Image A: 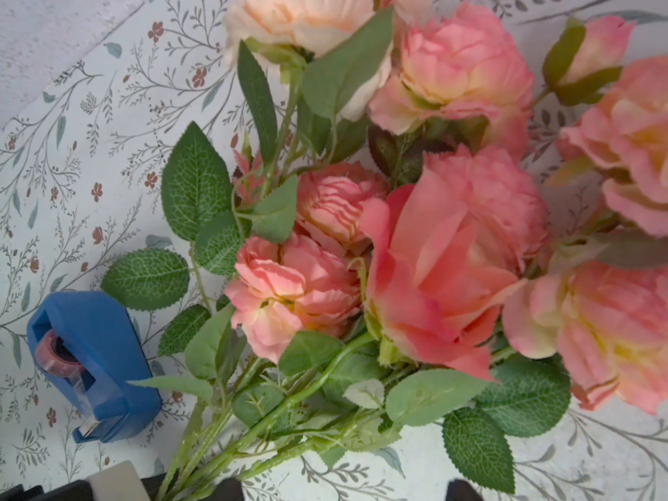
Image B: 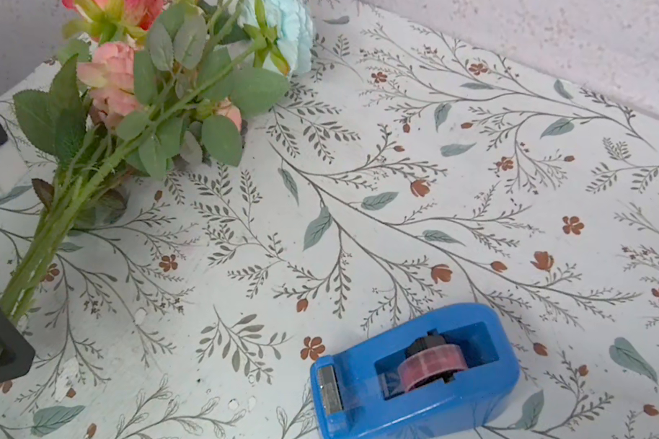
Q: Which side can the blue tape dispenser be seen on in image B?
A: right
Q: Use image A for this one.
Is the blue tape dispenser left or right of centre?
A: left
